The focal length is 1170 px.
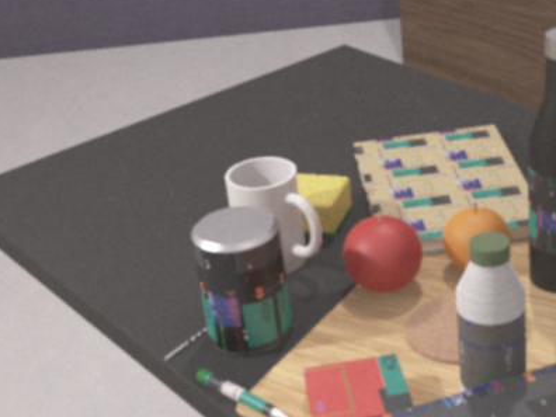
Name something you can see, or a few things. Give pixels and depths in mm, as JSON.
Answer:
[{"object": "box", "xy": [353, 396], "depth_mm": 887}, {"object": "can", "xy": [243, 280], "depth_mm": 959}, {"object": "book", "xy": [442, 180], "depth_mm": 1209}]

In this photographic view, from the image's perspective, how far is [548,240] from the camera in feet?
3.29

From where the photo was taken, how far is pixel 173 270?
44.95 inches

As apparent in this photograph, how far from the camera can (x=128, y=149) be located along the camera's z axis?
4.623 feet

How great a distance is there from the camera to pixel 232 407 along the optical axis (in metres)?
0.94

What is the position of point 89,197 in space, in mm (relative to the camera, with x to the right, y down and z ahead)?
(-210, -12, 1306)

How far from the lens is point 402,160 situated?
4.136 feet

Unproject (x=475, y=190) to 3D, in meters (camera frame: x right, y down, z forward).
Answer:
(0.201, -0.019, 1.182)

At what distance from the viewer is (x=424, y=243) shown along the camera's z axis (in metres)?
1.11

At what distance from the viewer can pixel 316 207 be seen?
114.5cm

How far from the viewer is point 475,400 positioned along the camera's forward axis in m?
0.85
